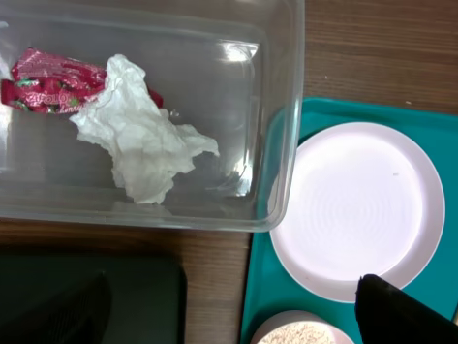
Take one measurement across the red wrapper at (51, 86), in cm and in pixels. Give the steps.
True size ~ 5.1 cm
Opposite edges: (45, 112), (60, 56)
Size in pixels = sqrt((60 - 45)**2 + (112 - 56)**2) = 58 px
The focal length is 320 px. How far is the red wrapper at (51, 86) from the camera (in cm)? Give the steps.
Depth = focal length * true size / size in pixels = 320 * 5.1 / 58 = 28.1 cm
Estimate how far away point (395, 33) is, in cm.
33.4
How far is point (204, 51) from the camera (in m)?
0.317
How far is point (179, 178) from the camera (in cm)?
32.3
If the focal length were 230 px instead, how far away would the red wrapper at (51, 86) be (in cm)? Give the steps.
Depth = focal length * true size / size in pixels = 230 * 5.1 / 58 = 20.2 cm
